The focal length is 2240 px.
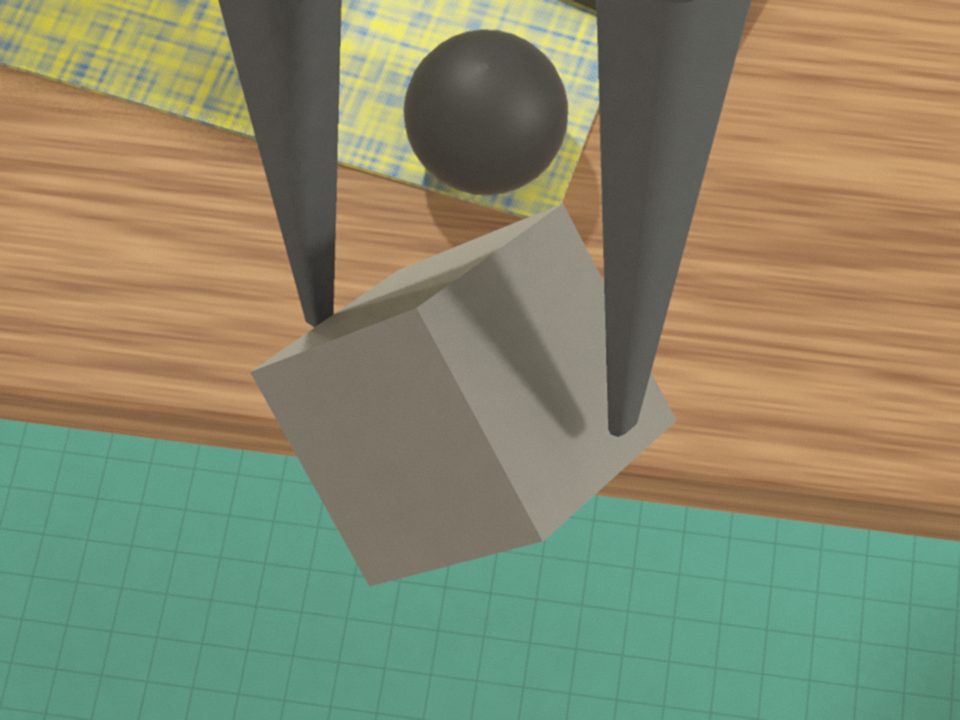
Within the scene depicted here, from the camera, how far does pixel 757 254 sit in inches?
30.59

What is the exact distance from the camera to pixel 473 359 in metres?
0.420

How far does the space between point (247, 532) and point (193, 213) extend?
783 mm

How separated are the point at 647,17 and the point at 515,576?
1183 mm

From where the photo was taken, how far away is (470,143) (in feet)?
2.442

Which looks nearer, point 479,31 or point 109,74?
point 479,31

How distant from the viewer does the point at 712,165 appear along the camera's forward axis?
2.602ft

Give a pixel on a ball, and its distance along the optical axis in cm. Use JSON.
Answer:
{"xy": [486, 112], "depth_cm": 74.1}

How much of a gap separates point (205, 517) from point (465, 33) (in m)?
0.848

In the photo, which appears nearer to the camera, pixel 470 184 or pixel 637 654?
pixel 470 184

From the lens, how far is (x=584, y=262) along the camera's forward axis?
448mm

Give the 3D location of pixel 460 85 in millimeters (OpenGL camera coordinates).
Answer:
(-6, 91, -743)

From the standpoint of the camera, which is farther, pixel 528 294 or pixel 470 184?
pixel 470 184

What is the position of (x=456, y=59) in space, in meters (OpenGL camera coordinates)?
(-0.008, 0.100, -0.747)

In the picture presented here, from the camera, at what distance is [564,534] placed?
1.545 m

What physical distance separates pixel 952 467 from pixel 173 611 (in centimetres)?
87.9

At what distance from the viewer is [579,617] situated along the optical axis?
151.8cm

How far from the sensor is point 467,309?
422 millimetres
